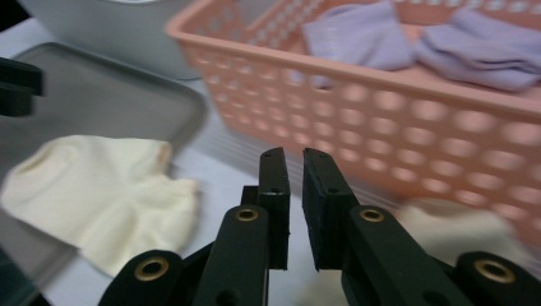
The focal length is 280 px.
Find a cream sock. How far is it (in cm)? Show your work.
Position in the image: (109, 191)
Endpoints: (74, 246), (140, 139)
Apparent span = √((140 − 74)² + (246 − 139)²) = 126 px
True span ≈ 8.0 cm
Depth = focal length × true span / apparent span = 280 × 8.0 / 126 = 17.8 cm
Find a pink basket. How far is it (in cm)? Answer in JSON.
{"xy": [408, 109], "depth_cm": 10.9}
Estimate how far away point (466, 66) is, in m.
0.20
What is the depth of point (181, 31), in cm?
16.1
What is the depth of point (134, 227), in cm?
16.3
